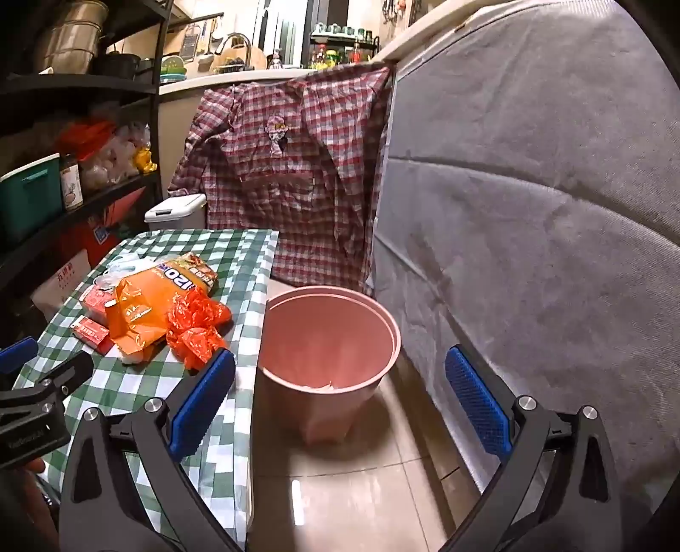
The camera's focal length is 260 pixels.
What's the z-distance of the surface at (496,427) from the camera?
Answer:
It's about 2.4in away.
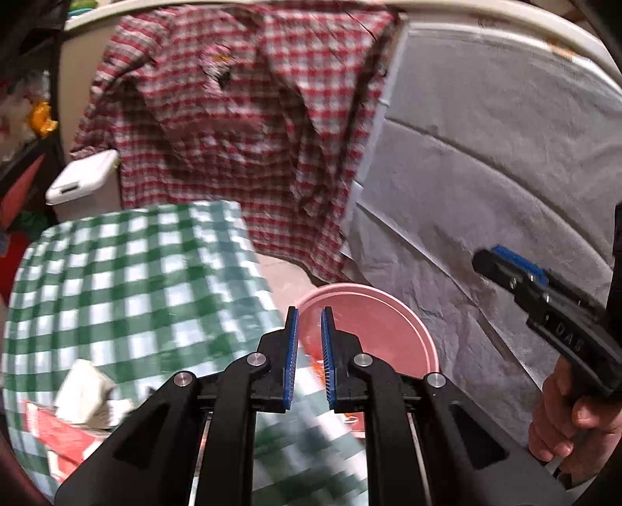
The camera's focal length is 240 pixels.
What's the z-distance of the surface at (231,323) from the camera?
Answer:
It's about 10.2in away.
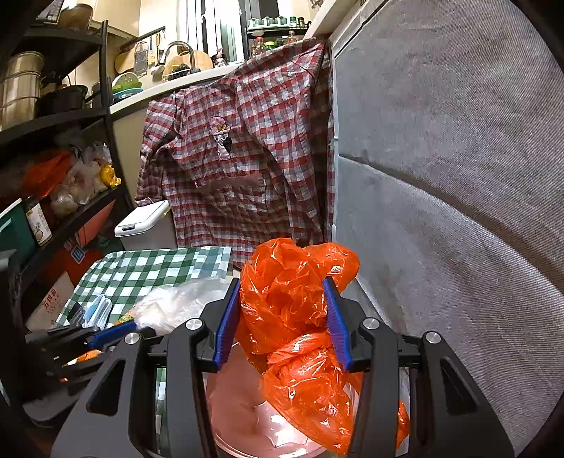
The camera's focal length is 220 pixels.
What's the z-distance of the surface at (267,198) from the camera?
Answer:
It's about 25.1in away.
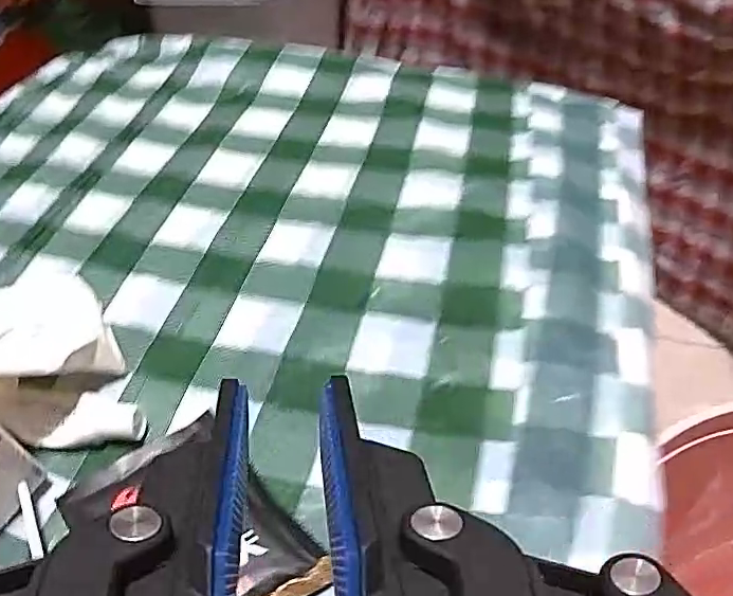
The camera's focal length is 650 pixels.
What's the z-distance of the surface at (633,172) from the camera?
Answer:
It's about 15.1in away.
